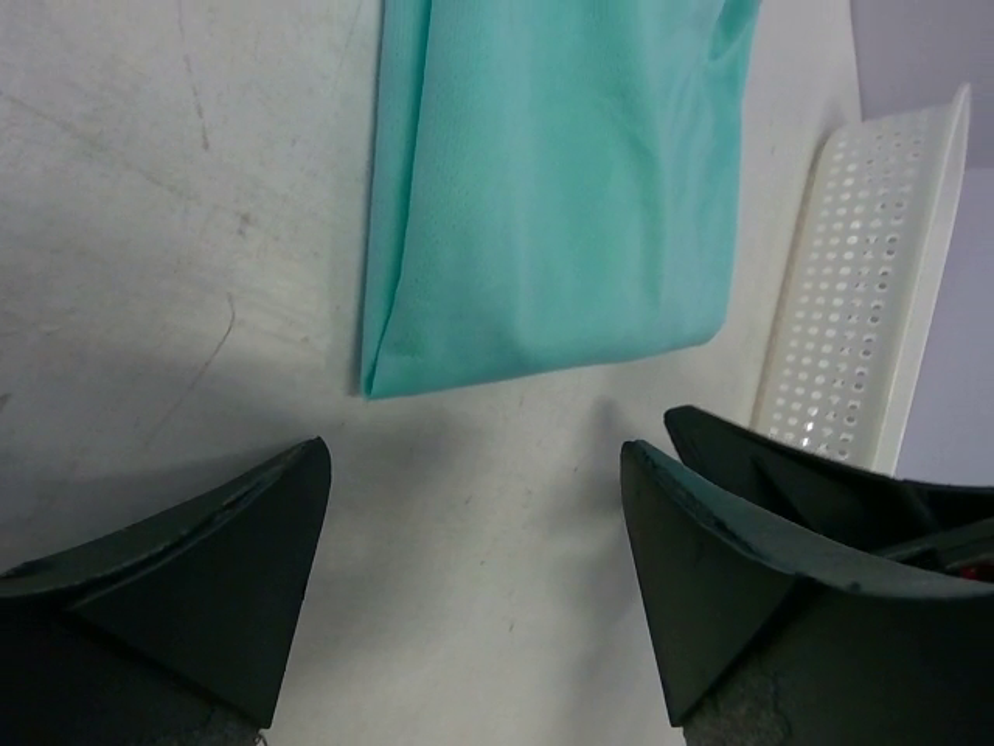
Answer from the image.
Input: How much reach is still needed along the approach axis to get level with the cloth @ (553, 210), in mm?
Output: Approximately 72 millimetres
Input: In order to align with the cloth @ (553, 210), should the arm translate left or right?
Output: Right
